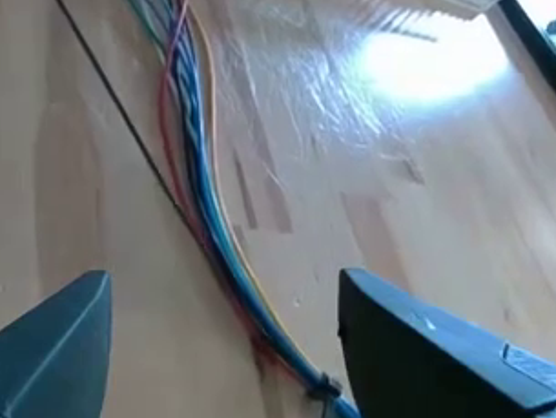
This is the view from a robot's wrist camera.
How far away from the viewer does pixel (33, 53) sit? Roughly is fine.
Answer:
26 cm
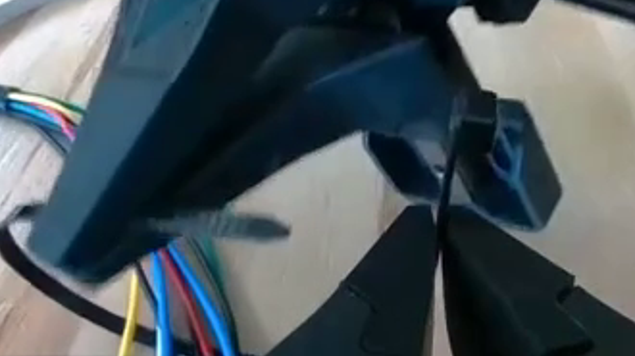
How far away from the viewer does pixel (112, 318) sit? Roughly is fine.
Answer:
18 cm
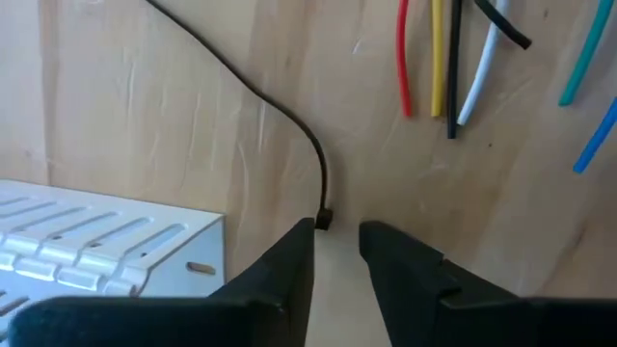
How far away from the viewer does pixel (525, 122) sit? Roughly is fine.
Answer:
8 cm
